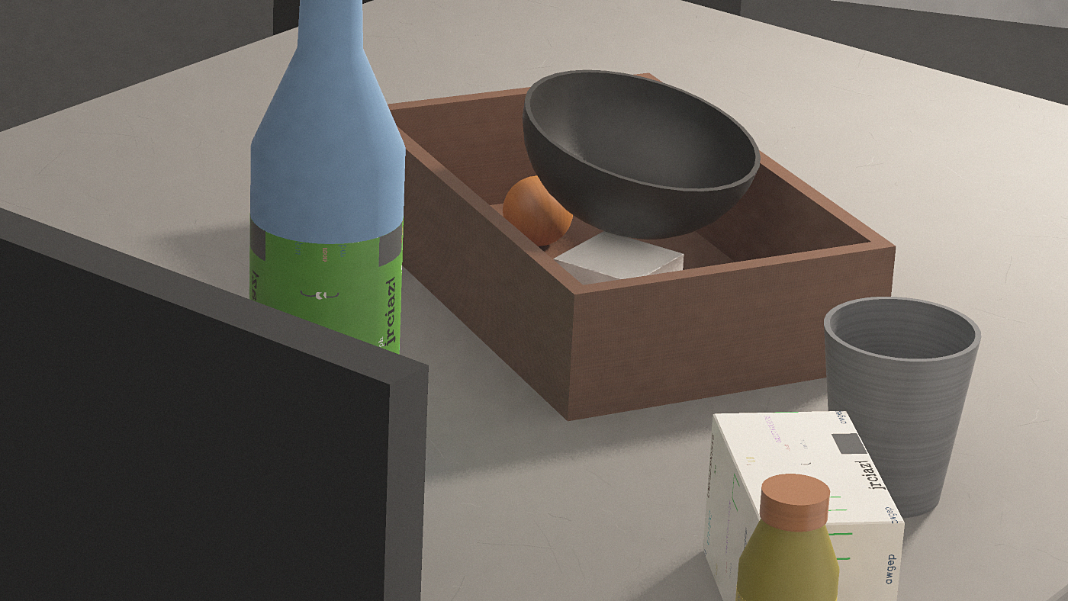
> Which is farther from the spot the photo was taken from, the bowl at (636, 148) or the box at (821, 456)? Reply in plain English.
The bowl is further.
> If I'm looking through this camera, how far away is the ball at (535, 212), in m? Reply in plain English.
1.89 m or so.
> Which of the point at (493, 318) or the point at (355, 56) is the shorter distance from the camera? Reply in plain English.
The point at (355, 56) is in front.
